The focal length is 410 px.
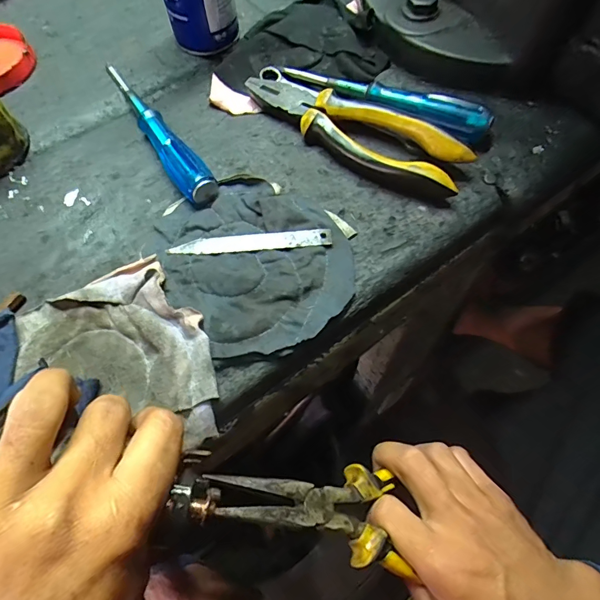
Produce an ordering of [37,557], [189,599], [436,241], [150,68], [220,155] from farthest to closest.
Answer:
[189,599] > [150,68] > [220,155] > [436,241] > [37,557]

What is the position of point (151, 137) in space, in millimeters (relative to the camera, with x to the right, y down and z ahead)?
(-127, -138, 348)

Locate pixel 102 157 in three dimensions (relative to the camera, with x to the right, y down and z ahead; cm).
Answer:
(-17.3, -12.4, 35.8)

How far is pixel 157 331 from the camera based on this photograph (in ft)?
0.895

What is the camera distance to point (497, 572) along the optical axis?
0.761 feet

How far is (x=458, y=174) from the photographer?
1.078ft

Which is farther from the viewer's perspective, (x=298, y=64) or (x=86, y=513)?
(x=298, y=64)

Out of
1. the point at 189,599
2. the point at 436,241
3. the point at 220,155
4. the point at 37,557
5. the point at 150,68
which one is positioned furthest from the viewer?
the point at 189,599

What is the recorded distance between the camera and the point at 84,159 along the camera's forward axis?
0.357m

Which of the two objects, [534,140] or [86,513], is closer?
[86,513]

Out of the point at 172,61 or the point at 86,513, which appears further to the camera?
the point at 172,61

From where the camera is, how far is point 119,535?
0.153 meters

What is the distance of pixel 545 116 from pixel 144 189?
0.346 metres

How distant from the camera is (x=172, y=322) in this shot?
27.8 centimetres

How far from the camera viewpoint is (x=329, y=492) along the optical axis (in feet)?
0.823

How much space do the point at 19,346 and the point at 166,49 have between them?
0.313 m

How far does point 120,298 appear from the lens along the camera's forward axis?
28.4 cm

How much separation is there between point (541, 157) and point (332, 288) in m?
0.212

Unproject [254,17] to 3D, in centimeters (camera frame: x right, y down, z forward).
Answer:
(-4.7, -29.5, 42.8)

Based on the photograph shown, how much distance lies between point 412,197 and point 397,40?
168mm

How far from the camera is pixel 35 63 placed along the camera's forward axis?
0.404m

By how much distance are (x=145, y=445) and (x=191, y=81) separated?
36.2 centimetres

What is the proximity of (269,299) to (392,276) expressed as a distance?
92mm
